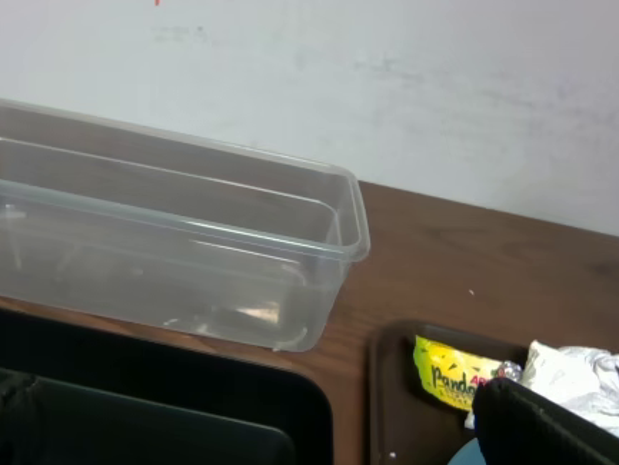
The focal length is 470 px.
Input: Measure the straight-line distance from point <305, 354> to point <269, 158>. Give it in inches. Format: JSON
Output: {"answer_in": 6.1}
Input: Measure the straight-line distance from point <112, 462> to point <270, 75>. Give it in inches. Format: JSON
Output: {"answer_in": 17.9}
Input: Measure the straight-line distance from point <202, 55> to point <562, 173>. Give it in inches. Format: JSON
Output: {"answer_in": 18.6}
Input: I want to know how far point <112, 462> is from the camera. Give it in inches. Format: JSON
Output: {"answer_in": 9.0}
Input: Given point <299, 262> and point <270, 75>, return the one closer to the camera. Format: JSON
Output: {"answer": "point <299, 262>"}
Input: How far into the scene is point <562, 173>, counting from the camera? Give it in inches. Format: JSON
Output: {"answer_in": 24.4}
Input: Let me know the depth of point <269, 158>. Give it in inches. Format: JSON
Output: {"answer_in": 14.7}
